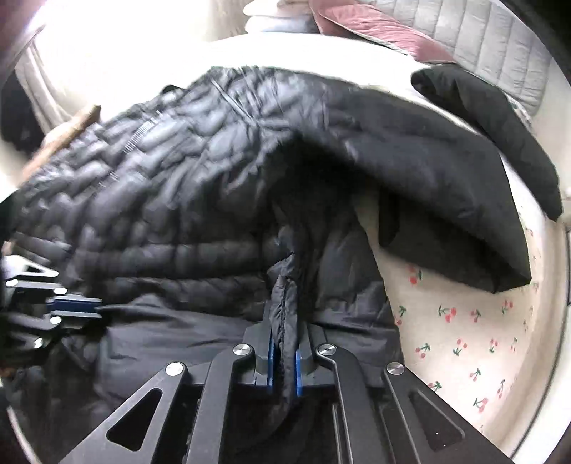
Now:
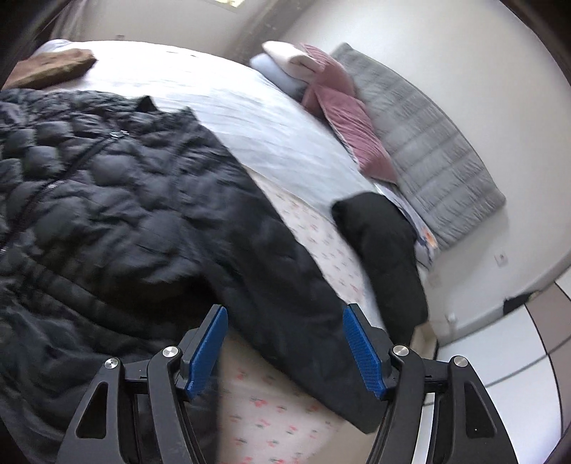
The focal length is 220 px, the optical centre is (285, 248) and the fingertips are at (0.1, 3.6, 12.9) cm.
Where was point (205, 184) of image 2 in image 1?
[265, 87]
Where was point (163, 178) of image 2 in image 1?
[216, 110]
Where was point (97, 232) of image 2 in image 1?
[160, 183]
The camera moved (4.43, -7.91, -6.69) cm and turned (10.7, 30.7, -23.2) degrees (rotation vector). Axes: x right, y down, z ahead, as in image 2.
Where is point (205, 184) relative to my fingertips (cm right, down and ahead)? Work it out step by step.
In image 1: (265, 87)
Lens distortion: too large to triangulate
Depth ≈ 29.2 cm
Right of the camera ≈ -11.7 cm
Down from the camera ≈ -9.2 cm
From the fingertips = (right, down, depth) - fingertips = (-11.7, -9.2, 29.2) - (0.1, 3.6, 12.9) = (-11.8, -12.8, 16.3) cm
Between the fingers? no
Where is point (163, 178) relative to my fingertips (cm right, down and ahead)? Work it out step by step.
In image 1: (216, 110)
Lens distortion: too large to triangulate
Depth ≈ 26.3 cm
Right of the camera ≈ -17.3 cm
Down from the camera ≈ -9.9 cm
From the fingertips = (right, down, depth) - fingertips = (-17.3, -9.9, 26.3) - (0.1, 3.6, 12.9) = (-17.4, -13.5, 13.4) cm
Between the fingers? no
